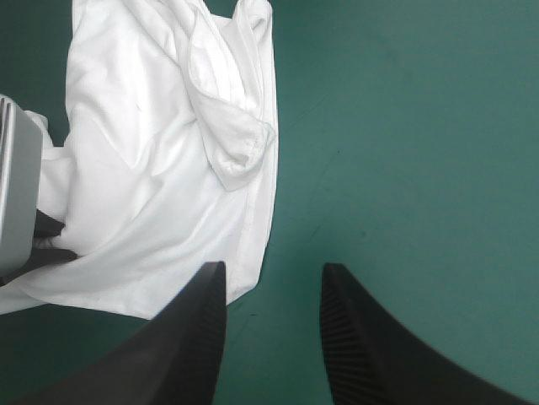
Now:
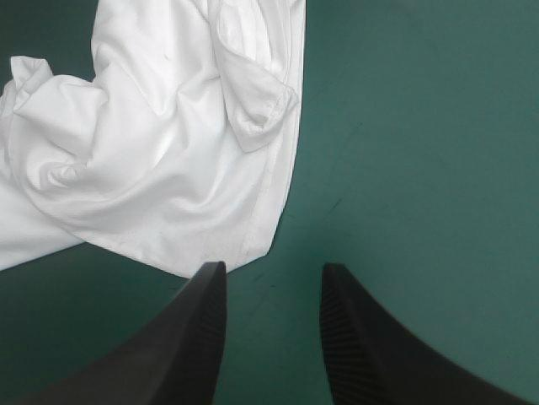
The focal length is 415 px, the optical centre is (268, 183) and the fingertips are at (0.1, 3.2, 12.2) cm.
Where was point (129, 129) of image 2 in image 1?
[103, 185]
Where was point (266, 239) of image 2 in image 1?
[253, 277]
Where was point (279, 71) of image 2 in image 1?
[254, 108]
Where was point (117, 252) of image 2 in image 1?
[95, 309]
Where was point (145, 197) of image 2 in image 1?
[124, 250]
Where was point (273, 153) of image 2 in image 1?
[254, 188]
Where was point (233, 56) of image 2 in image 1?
[208, 99]
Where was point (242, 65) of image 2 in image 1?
[217, 107]
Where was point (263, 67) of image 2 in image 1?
[238, 107]
